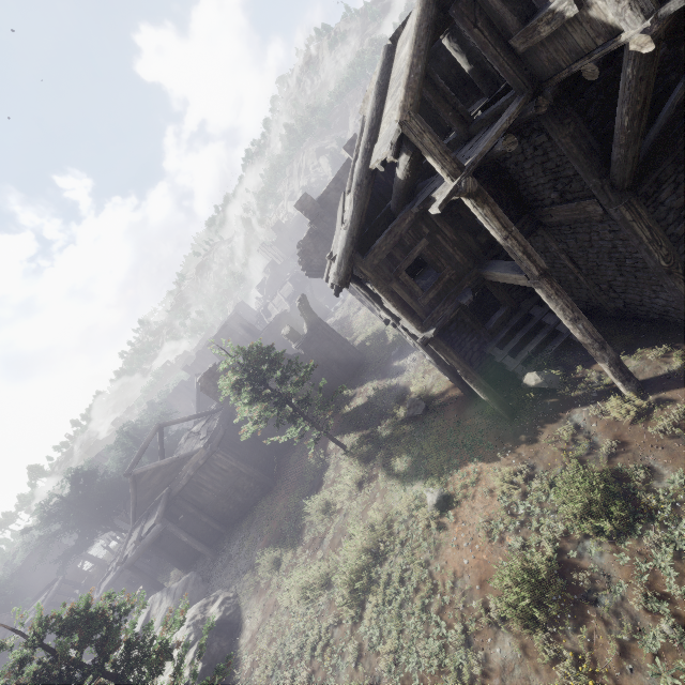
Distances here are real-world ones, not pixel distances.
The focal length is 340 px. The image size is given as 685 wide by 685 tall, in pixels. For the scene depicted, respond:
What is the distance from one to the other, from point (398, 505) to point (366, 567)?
2.33m

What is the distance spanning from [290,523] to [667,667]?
50.7ft

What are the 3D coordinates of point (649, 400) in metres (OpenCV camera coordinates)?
(7.65, 1.45, 8.54)

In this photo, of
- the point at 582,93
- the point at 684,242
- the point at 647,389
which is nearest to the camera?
the point at 582,93

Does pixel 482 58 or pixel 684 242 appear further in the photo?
pixel 482 58

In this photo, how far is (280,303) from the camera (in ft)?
186

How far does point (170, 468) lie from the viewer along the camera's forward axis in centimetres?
2294

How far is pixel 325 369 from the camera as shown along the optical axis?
26.4m

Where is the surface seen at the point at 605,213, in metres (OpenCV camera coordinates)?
(6.01, -2.95, 7.83)

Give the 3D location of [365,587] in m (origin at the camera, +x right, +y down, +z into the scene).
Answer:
(0.76, 8.04, 11.26)

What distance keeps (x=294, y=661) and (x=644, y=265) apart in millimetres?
15677

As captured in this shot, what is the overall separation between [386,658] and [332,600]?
3.44 metres

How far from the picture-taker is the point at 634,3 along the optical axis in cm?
462

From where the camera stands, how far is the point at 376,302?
12.3m

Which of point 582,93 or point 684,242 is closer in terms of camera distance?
point 582,93

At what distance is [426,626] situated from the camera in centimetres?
895

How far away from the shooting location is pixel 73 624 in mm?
9461

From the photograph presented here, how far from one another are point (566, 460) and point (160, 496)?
80.9 feet

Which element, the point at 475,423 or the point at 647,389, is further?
the point at 475,423

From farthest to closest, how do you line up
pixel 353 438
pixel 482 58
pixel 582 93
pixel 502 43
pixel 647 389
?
pixel 353 438 > pixel 482 58 > pixel 647 389 > pixel 582 93 > pixel 502 43

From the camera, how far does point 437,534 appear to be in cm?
1066

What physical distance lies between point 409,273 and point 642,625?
12079 mm

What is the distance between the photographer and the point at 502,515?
9438mm
